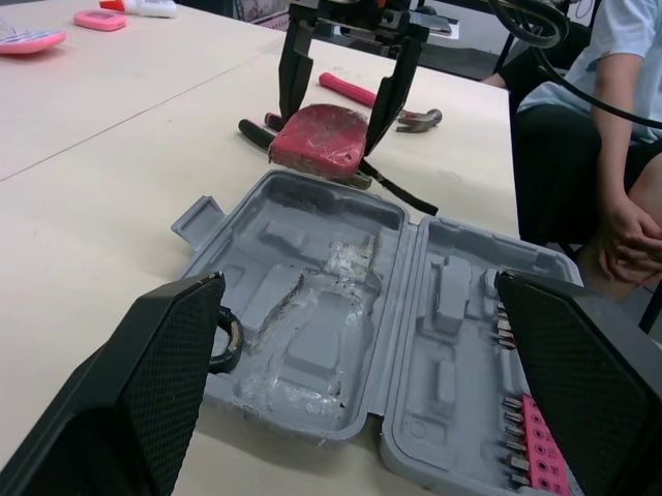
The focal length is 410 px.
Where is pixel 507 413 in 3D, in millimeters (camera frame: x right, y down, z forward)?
(90, 83, 203)

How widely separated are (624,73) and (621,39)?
0.072 meters

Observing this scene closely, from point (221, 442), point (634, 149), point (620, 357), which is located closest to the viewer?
point (620, 357)

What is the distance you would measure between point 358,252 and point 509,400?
13.2cm

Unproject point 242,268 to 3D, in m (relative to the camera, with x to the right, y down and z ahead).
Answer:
(-0.055, 0.011, 0.254)

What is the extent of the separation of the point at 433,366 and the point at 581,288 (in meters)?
0.153

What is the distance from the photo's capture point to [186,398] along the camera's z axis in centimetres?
7.7

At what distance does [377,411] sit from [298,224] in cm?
15.6

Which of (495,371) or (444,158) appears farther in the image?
(444,158)

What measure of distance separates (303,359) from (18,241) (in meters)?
0.203

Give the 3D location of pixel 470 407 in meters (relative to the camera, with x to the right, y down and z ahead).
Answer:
(0.072, 0.080, 0.206)

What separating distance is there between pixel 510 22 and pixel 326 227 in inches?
6.87

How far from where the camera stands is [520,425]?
19.9 cm

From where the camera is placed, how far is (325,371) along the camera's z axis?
210mm

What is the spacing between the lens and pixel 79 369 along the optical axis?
0.061m

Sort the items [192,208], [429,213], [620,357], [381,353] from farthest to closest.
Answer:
[429,213] > [192,208] > [381,353] > [620,357]

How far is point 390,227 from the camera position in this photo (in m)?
0.319

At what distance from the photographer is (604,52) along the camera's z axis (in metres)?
0.829

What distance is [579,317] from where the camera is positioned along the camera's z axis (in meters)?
0.070

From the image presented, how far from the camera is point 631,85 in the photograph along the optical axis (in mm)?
811

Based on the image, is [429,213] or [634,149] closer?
[429,213]

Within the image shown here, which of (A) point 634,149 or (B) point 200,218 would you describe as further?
(A) point 634,149

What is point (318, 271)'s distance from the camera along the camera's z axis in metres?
0.266
